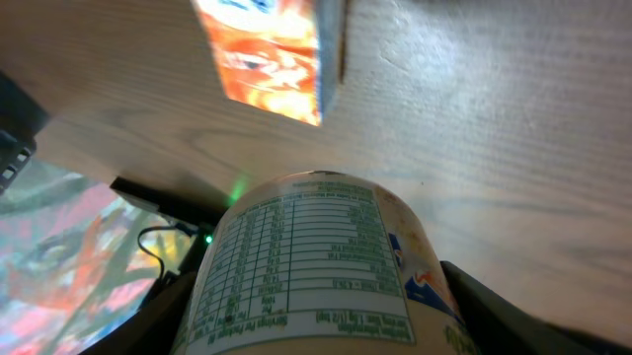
1. Tell me the distance from the viewpoint to the surface at column 127, row 241. Tell me briefly.
Roughly 1.038 m.
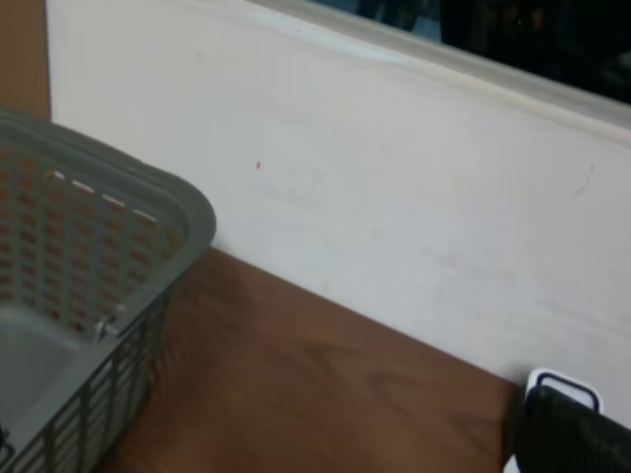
2. Tell me the distance from the viewpoint to the surface at column 353, row 329. Tell me briefly.
Roughly 0.769 m.
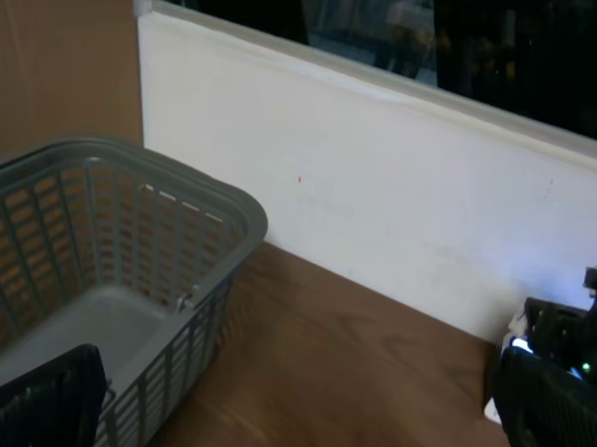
3. Tell me the distance from the viewpoint to the surface at column 195, row 87. Tell me briefly.
Roughly 0.706 m.
